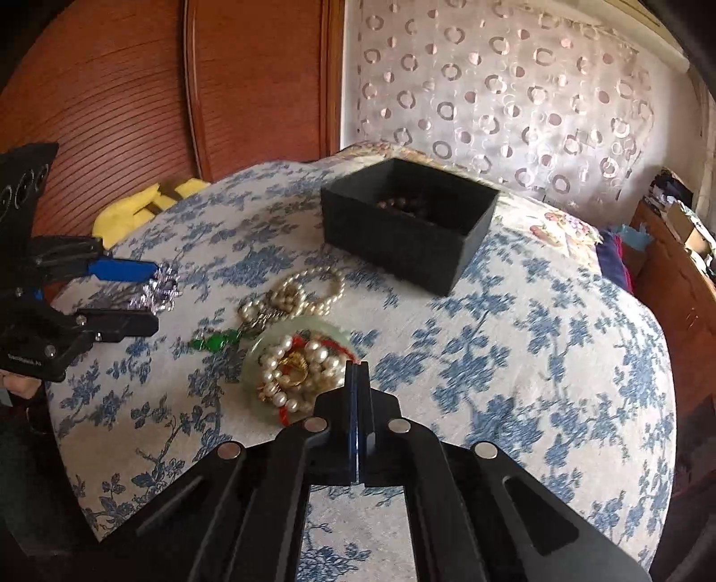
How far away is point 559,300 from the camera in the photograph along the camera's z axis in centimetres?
21.2

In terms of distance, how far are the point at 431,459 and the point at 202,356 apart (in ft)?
0.540

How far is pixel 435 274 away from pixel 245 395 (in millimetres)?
155

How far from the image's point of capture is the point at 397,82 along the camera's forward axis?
5.240ft

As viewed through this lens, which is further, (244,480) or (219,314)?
(219,314)

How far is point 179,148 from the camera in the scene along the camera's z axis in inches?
26.66

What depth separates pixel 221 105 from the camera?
694mm

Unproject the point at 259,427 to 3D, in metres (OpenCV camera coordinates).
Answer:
(-0.055, 0.071, 0.138)

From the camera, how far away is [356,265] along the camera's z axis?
23.6cm

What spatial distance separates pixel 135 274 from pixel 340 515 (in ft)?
0.674

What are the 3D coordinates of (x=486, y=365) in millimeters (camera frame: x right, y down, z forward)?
(87, 43, 168)

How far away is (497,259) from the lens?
24.9 centimetres

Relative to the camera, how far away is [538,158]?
1437 millimetres

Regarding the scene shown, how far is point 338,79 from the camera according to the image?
1710 mm

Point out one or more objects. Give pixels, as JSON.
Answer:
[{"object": "bangle", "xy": [299, 362]}, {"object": "wooden headboard", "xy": [112, 90]}]

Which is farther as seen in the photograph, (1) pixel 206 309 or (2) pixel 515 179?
(2) pixel 515 179

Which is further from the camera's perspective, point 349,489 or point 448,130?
point 448,130

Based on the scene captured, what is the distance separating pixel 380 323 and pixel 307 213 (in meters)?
0.173
